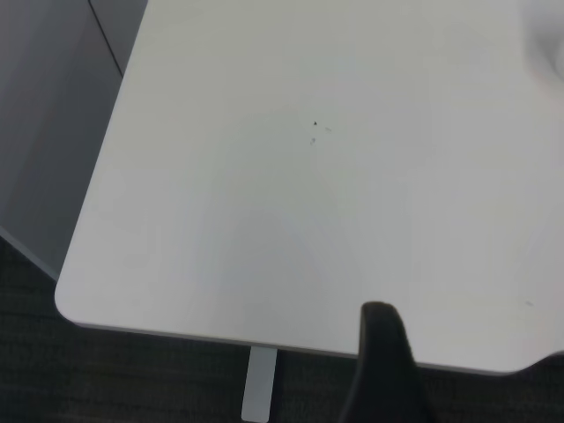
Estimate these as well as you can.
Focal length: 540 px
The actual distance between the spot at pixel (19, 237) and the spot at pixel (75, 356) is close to 0.53 m.
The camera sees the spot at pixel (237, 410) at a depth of 1.27 m.
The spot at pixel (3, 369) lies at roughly 1.33 m from the camera.
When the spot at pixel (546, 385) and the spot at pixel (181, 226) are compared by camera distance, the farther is the spot at pixel (546, 385).
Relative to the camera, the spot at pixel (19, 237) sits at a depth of 0.92 m.
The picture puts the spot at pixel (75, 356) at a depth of 1.34 m.
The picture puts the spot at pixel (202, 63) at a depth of 0.62 m.
